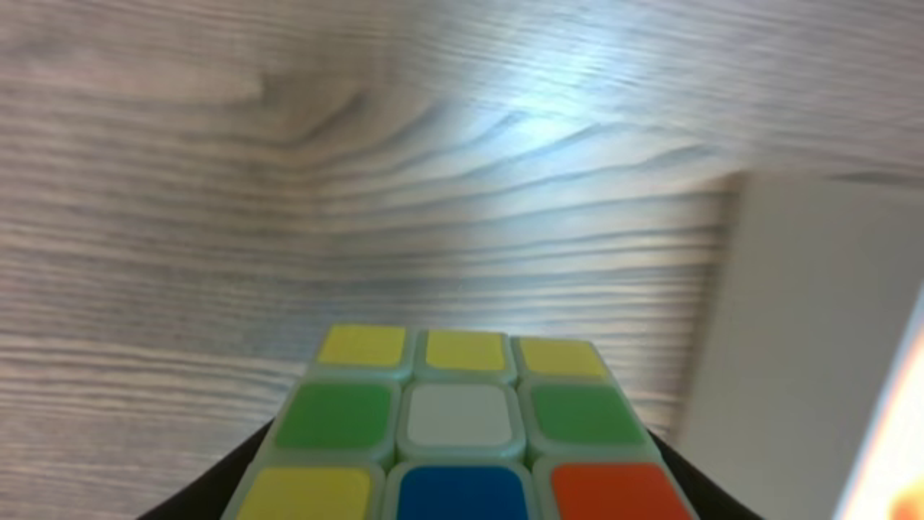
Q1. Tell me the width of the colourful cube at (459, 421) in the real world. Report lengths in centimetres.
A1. 1.8 cm

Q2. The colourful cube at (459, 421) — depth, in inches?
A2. 2.7 in

